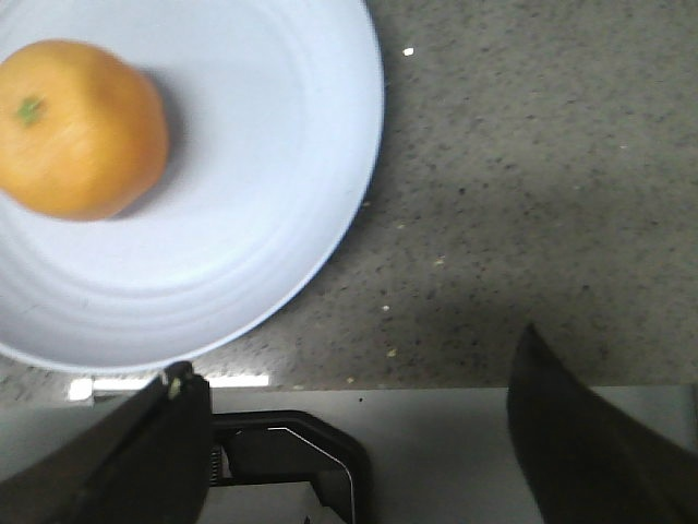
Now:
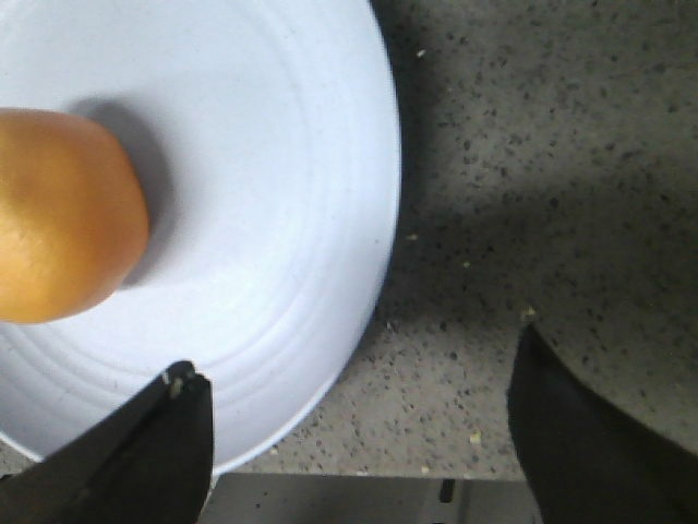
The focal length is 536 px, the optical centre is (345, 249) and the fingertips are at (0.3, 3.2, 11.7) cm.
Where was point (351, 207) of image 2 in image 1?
[330, 172]
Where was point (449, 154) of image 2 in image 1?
[398, 151]
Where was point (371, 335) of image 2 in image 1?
[324, 274]
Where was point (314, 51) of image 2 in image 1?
[319, 65]
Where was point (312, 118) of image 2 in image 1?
[309, 109]
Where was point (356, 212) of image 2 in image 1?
[333, 175]
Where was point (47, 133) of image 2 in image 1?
[121, 63]
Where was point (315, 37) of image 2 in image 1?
[322, 56]
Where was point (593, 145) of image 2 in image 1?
[489, 157]
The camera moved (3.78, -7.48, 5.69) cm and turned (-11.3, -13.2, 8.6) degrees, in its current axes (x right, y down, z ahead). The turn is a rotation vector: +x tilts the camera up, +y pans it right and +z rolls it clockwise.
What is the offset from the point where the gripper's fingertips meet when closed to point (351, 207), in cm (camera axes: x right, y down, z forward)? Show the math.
In image 1: (330, 172)
Lens distortion: small
Without the rotation = (330, 172) rotated by (11.3, 13.2, -8.6) degrees = (437, 51)
Shift in y = 51 - 207 = -156 px
Pixels from centre = 51 - 249 = -198 px
Depth = (focal length · move down - pixels from centre · move ahead) / shift = (536 · (-7.48) - (-198) · 5.69) / (-156) = (-4009.28 - (-1126.62)) / (-156) = -2882.66 / (-156) = 18.5 cm
Right of the camera = (x - centre x) · depth / focal length = (351 - 345) · 18.5 / 536 = 0.2 cm
Down from the camera = (y - centre y) · depth / focal length = (207 - 249) · 18.5 / 536 = -1.4 cm
From the fingertips = (right, down, depth) - fingertips = (0.2, -1.4, 18.5) - (0.3, 3.2, 11.7) = (-0.1, -4.6, 6.8) cm
Between the fingers? no
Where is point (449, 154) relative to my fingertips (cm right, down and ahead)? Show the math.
In image 1: (398, 151)
Lens distortion: small
Without the rotation = (398, 151) rotated by (11.3, 13.2, -8.6) degrees = (509, 10)
Shift in y = 10 - 154 = -144 px
Pixels from centre = 10 - 249 = -239 px
Depth = (focal length · move down - pixels from centre · move ahead) / shift = (536 · (-7.48) - (-239) · 5.69) / (-144) = (-4009.28 - (-1359.91)) / (-144) = -2649.37 / (-144) = 18.4 cm
Right of the camera = (x - centre x) · depth / focal length = (449 - 345) · 18.4 / 536 = 3.6 cm
Down from the camera = (y - centre y) · depth / focal length = (154 - 249) · 18.4 / 536 = -3.3 cm
From the fingertips = (right, down, depth) - fingertips = (3.6, -3.3, 18.4) - (0.3, 3.2, 11.7) = (3.3, -6.5, 6.7) cm
Between the fingers? no
